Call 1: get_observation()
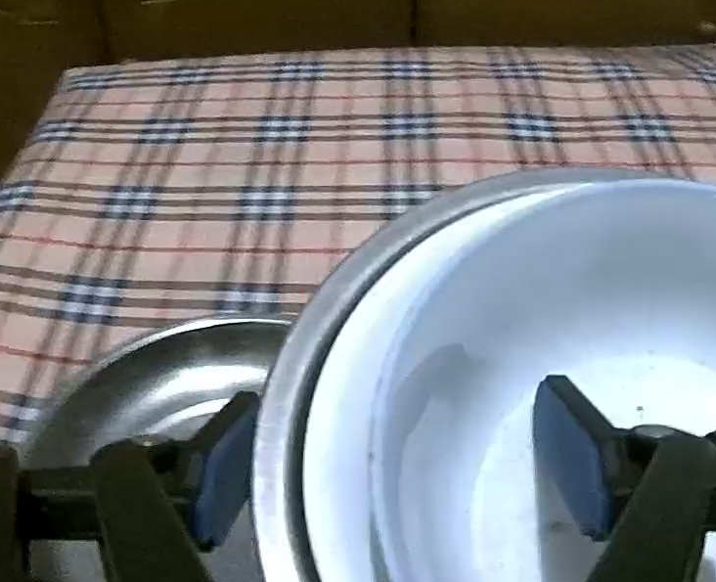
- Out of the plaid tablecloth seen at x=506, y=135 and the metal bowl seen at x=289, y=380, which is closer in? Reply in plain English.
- The closer one is the metal bowl.
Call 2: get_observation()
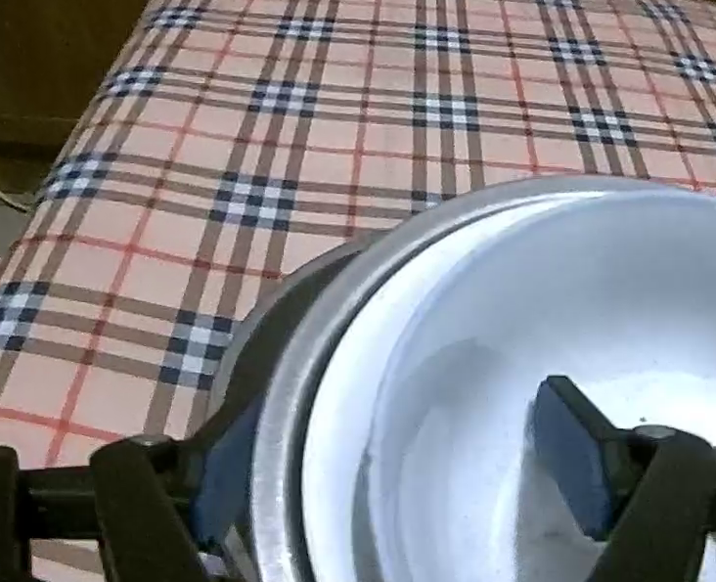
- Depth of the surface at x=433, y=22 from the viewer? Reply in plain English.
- I'd say 52.9 cm.
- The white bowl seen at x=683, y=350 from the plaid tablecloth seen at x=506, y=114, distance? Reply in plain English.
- Best guess: 30.5 cm.
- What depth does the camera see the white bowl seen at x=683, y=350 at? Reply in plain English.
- It's about 16.5 cm away.
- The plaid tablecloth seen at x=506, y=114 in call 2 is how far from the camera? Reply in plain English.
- About 44.3 cm.
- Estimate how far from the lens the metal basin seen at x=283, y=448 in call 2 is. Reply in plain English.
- 12.3 cm or so.
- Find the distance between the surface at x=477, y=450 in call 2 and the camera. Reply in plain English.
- The depth is 14.8 cm.
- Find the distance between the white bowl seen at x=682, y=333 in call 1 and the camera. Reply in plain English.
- 16.7 cm, roughly.
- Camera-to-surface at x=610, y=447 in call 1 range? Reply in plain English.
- Estimated at 11.0 cm.
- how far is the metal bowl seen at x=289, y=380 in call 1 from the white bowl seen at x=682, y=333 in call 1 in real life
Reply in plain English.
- Approximately 9.8 cm.
